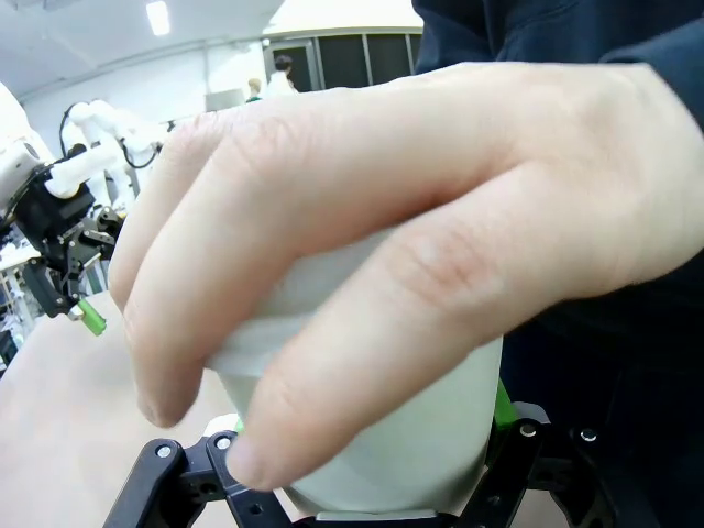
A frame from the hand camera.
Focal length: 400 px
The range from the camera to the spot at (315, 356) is 0.2ft.
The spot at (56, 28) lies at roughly 7.9ft from the camera.
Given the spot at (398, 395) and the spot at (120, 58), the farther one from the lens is the spot at (120, 58).
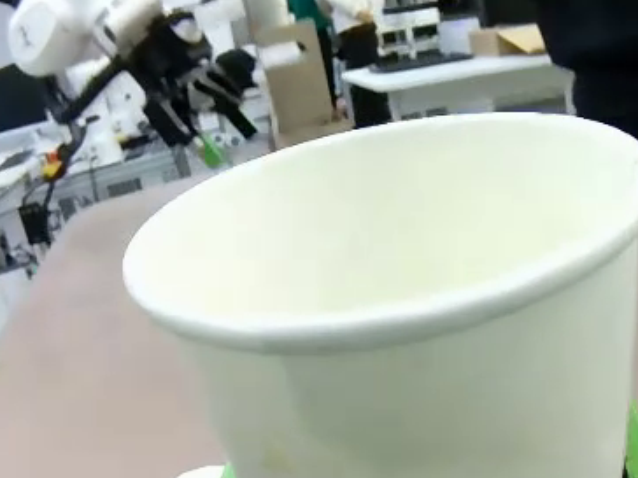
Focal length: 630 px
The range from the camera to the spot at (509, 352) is 0.2ft.
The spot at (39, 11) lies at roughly 2.1ft from the camera.
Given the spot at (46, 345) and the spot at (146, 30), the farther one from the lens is the spot at (146, 30).
